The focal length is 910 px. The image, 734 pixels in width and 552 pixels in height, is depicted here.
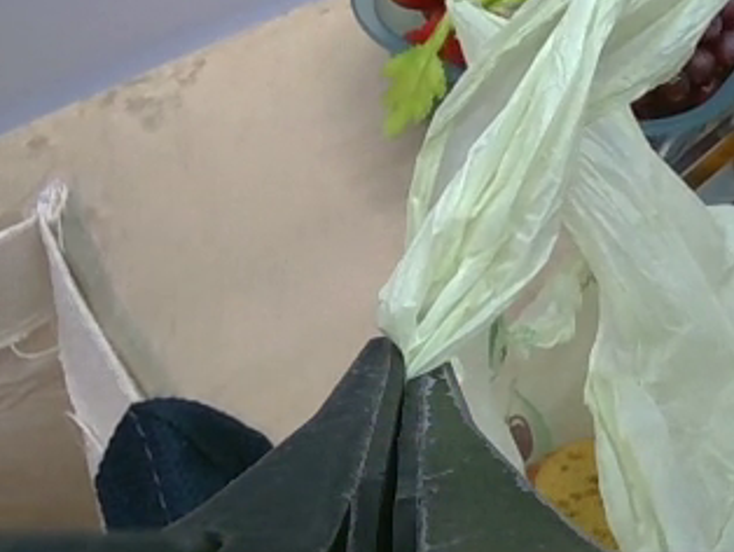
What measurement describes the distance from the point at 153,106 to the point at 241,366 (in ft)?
0.73

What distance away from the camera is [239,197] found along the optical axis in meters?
0.56

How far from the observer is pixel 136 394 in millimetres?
190

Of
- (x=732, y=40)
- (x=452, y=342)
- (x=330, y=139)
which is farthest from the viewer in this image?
(x=330, y=139)

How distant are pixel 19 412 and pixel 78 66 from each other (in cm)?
43.7

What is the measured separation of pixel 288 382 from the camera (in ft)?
1.56

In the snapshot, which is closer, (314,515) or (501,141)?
(314,515)

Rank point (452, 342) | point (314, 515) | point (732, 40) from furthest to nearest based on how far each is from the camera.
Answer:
point (732, 40) → point (452, 342) → point (314, 515)

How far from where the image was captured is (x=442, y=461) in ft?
0.31

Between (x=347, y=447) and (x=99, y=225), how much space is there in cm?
48.3

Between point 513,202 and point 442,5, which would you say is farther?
point 442,5

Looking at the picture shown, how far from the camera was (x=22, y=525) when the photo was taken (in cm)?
26.9

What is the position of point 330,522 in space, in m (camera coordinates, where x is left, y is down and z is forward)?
(0.003, 0.021, 0.081)

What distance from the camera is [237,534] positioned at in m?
0.08

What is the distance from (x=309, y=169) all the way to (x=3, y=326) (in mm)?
364

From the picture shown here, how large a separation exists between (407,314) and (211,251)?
0.41m

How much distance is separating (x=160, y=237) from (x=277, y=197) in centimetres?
7.2

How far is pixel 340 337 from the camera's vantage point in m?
0.49

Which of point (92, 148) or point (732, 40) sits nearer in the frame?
point (732, 40)

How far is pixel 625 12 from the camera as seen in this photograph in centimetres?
14.0

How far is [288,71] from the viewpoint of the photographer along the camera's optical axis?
2.072 feet

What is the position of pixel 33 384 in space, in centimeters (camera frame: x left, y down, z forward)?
(8.1, 2.6, 23.3)

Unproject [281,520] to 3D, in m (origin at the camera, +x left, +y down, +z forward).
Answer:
(0.007, 0.021, 0.082)
